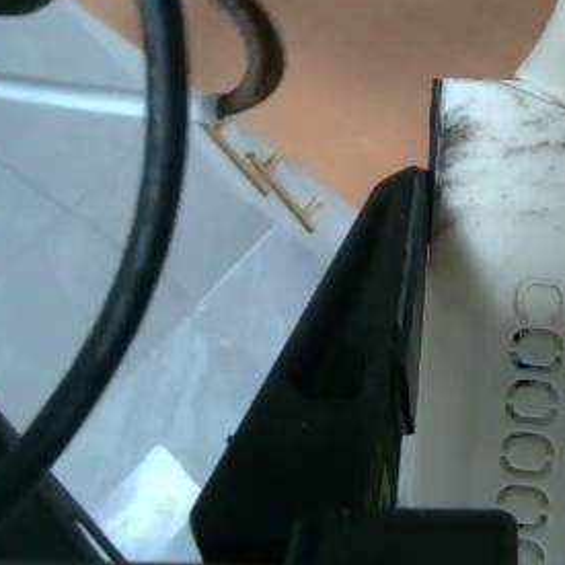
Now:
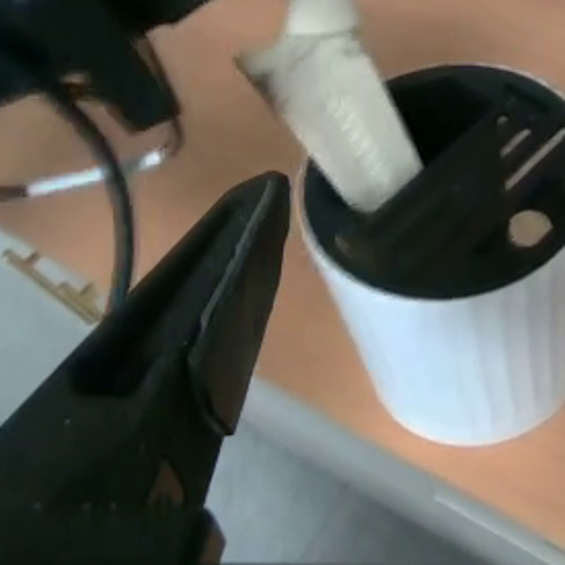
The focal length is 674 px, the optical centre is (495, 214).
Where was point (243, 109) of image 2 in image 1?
out of view
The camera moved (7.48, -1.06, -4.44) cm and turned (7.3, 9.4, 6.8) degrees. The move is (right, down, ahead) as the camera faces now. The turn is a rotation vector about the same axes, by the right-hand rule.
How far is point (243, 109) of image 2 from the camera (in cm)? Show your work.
Same point in image 1: out of view, so can't triangulate
Depth by eye ≈ 63.5 cm
